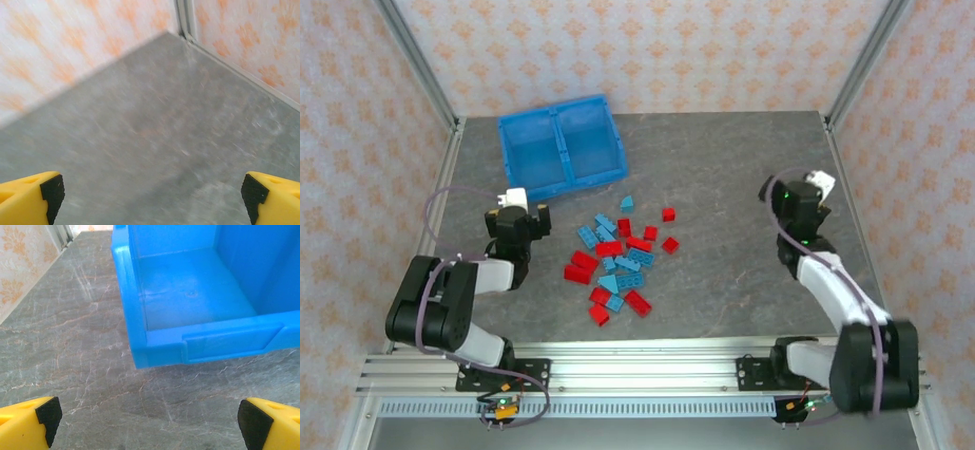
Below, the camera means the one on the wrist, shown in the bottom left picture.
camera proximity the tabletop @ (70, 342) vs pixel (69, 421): Pixel (69, 421)
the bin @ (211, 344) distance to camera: 0.14 meters
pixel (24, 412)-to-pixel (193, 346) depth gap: 0.06 meters
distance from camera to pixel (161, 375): 0.18 meters
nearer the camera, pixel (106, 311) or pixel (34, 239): Pixel (106, 311)
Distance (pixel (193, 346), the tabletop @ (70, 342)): 0.15 meters
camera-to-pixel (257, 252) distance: 0.20 meters
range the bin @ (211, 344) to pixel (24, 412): 0.12 meters
